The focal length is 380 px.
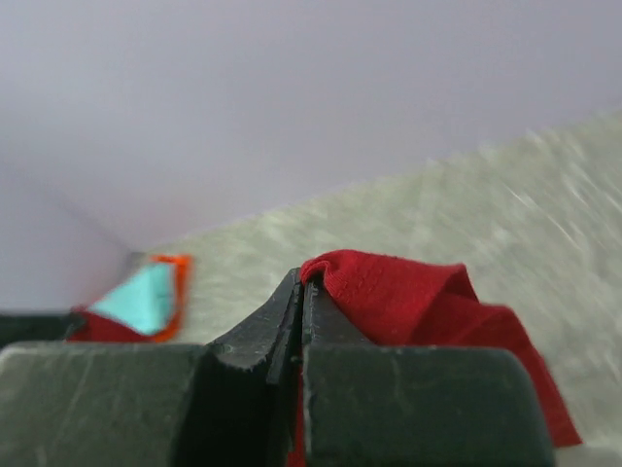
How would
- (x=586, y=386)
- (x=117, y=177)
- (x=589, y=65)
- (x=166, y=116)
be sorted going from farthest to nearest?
(x=117, y=177)
(x=166, y=116)
(x=589, y=65)
(x=586, y=386)

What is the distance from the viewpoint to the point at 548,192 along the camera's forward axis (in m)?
0.54

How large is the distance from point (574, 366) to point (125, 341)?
46.2cm

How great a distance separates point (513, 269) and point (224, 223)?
23.76 inches

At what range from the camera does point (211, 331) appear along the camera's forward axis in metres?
0.69

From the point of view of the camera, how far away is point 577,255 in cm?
47.2

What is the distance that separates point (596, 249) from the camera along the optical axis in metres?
0.47

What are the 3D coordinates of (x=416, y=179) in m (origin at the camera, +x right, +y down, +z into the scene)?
(0.172, -0.091, 0.673)

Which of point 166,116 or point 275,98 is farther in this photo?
point 166,116

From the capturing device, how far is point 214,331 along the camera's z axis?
2.253ft

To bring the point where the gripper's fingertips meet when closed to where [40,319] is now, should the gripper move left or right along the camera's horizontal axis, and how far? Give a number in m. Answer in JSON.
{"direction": "left", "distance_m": 0.222}

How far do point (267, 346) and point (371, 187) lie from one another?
0.66 metres

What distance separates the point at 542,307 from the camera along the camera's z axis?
17.96 inches

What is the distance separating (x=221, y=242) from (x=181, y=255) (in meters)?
0.12

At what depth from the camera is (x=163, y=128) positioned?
0.70m

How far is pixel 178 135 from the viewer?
0.71 m

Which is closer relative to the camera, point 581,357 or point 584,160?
point 581,357

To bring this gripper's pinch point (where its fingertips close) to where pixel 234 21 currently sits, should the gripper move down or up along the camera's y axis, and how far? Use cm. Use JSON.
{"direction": "up", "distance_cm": 31.2}

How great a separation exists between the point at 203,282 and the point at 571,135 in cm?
69.8

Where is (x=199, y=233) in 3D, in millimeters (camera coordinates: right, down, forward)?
(-277, 3, 892)

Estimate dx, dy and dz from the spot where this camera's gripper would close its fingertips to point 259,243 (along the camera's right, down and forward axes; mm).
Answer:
(-114, 6, 620)

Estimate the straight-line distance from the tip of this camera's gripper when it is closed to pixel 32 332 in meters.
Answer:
0.28

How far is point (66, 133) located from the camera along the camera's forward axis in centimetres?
73.2

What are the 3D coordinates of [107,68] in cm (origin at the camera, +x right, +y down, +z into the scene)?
(-34.1, -26.2, 61.1)

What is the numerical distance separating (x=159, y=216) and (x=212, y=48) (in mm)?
474

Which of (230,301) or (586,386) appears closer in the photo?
(586,386)

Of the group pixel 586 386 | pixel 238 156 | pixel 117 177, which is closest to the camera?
pixel 586 386
